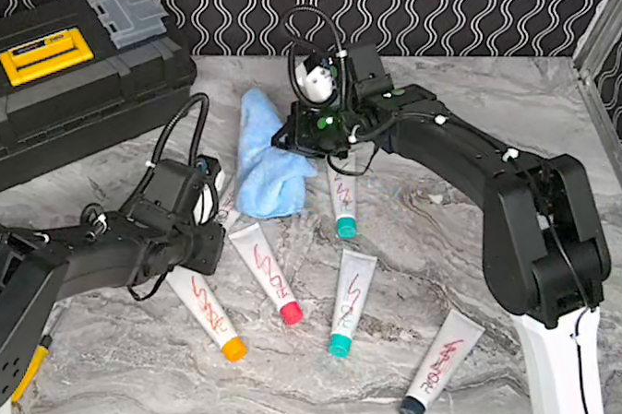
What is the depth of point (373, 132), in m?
0.770
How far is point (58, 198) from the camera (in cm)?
105.1
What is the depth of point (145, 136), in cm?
112.1
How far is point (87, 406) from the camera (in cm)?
85.9
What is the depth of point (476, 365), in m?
0.889
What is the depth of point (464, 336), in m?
0.904
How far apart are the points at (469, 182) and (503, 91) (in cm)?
62.2
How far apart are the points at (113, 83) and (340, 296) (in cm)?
43.4
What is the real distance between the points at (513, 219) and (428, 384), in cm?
34.7
